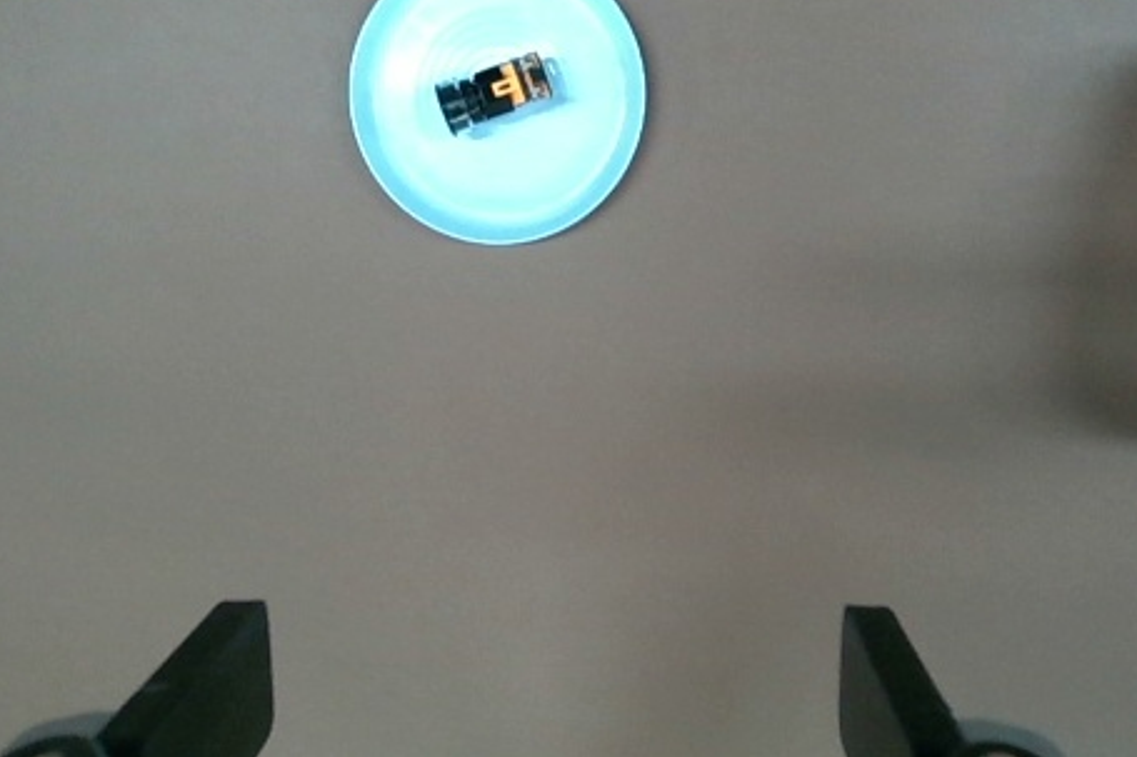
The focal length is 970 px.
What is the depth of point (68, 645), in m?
0.69
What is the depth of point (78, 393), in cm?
66.2
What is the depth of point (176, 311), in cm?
65.0
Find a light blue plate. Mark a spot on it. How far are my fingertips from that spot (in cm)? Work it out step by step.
Where the fingertips would meet: at (557, 659), depth ~ 16.4 cm
Light blue plate: at (478, 6), depth ~ 60.2 cm
Ahead = object depth - fingertip depth = 60.2 - 16.4 = 43.8 cm
Right of the fingertips ~ -7.6 cm
Down from the fingertips ~ -24.1 cm
Distance = sqrt(ahead**2 + right**2 + down**2) = sqrt(43.8**2 + (-7.6)**2 + (-24.1)**2) = 50.6 cm
